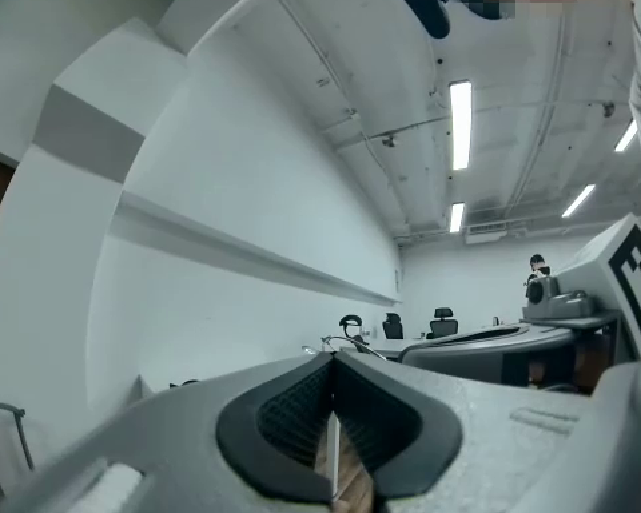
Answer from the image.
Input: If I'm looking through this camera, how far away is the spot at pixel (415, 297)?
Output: The camera is separated from the spot at pixel (415, 297) by 4.34 m.
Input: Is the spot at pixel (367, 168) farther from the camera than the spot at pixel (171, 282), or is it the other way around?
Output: Of the spot at pixel (367, 168) and the spot at pixel (171, 282), the more distant from the viewpoint is the spot at pixel (367, 168).
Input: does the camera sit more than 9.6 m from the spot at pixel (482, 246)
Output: No
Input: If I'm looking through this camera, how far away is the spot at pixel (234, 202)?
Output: The spot at pixel (234, 202) is at a depth of 1.05 m.
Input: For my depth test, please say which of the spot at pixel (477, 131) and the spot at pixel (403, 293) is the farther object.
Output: Looking at the spot at pixel (477, 131) and the spot at pixel (403, 293), the one further back is the spot at pixel (403, 293).
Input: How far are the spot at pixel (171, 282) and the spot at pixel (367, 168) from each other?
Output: The distance separating the spot at pixel (171, 282) and the spot at pixel (367, 168) is roughly 2.66 m.
